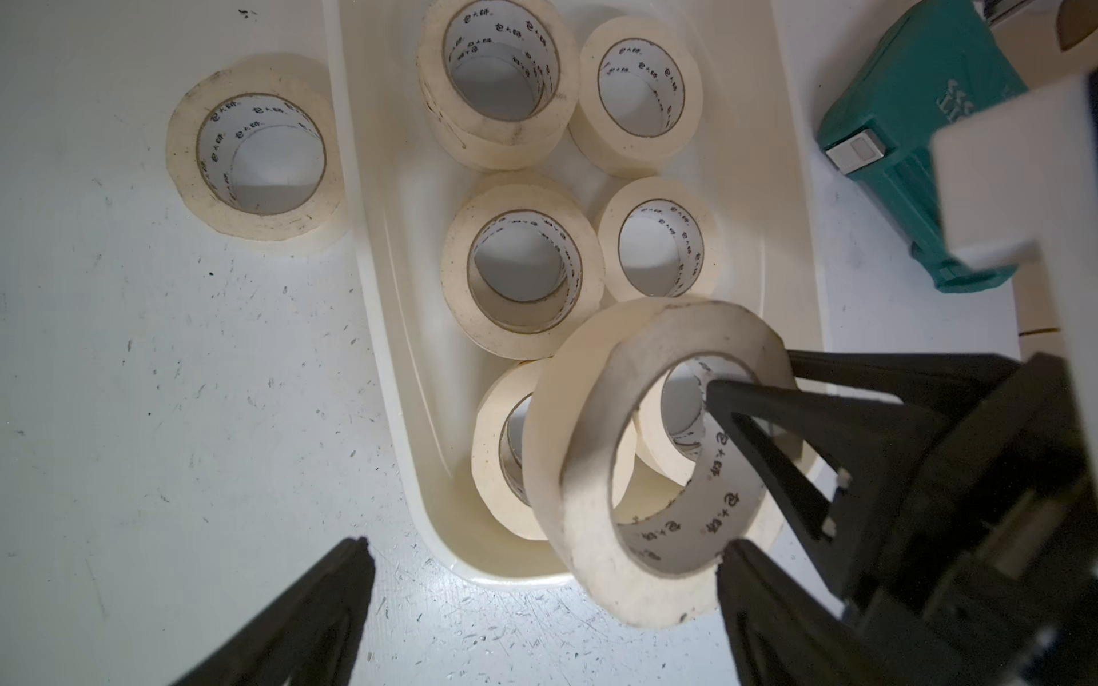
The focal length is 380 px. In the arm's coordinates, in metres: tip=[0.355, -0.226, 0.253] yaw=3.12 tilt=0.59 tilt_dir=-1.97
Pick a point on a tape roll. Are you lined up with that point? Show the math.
Tape roll: at (588, 475)
Going straight down, the gripper lands at: (488, 442)
Gap right in the picture ~ 0.022 m
Gap up in the picture ~ 0.010 m (measured in the arm's xy plane; from this camera angle, the point appears below the landing spot)
Picture right, in the arm's axes = (cos(yaw), sin(yaw)) = (cos(3.12), sin(3.12)) = (-1.000, 0.022)
Picture up, in the arm's axes = (-sin(yaw), cos(yaw)) = (-0.022, -1.000)
Move = gap right * picture right + gap up * picture up = 0.022 * (-1.000, 0.022) + 0.010 * (-0.022, -1.000) = (-0.022, -0.010) m
New position = tip + move = (0.355, -0.226) + (-0.022, -0.010) = (0.333, -0.236) m
Length of the move = sqrt((-0.022)**2 + (-0.010)**2) = 0.024 m
Lined up (within 0.02 m)? 0.024 >= 0.02, so no
